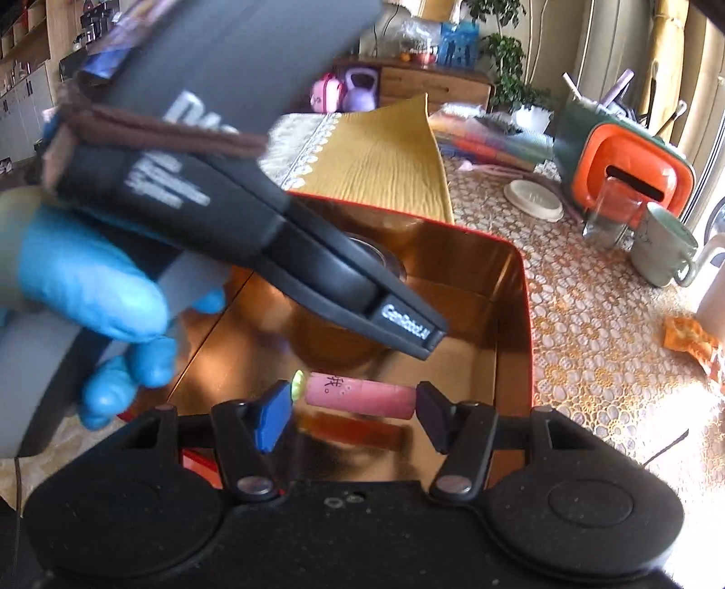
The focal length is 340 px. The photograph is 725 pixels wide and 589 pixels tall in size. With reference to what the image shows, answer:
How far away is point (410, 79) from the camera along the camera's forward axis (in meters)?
1.247

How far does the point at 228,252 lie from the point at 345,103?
1694mm

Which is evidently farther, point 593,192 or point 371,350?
point 593,192

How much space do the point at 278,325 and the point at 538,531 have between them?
202mm

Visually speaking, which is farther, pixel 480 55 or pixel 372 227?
pixel 480 55

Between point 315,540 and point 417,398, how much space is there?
90 mm

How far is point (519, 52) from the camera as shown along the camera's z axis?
1100 mm

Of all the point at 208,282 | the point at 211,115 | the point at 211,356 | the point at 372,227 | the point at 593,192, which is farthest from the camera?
the point at 593,192

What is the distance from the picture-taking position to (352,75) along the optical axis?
1.356 m

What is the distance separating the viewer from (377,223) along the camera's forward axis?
0.734 feet

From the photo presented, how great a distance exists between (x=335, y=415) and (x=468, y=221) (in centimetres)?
24.6

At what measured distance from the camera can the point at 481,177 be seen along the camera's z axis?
0.407 metres

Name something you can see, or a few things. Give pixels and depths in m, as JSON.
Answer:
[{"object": "pink tube", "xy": [360, 398], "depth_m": 0.138}]

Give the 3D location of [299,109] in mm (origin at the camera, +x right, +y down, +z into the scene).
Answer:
(-302, -1054, 1549)

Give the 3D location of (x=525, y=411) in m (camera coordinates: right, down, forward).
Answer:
(0.072, 0.044, 0.127)

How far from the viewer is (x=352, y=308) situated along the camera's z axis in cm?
8.8

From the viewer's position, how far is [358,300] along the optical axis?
0.088 metres

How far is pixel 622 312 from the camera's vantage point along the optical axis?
0.252m
